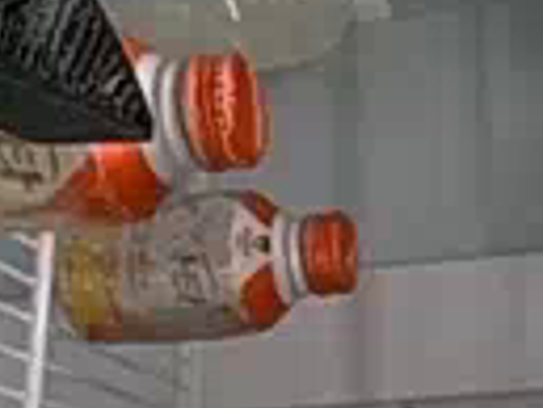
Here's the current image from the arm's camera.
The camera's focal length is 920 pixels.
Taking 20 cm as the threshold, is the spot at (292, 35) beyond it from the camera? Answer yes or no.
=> Yes.
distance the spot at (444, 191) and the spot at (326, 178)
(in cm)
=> About 8.0 cm, straight-line.
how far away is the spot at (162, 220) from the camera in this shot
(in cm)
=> Around 42.2 cm.
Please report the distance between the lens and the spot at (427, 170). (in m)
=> I'd estimate 0.593 m.
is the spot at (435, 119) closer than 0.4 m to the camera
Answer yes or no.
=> No.
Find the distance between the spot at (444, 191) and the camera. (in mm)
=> Roughly 584 mm from the viewpoint.
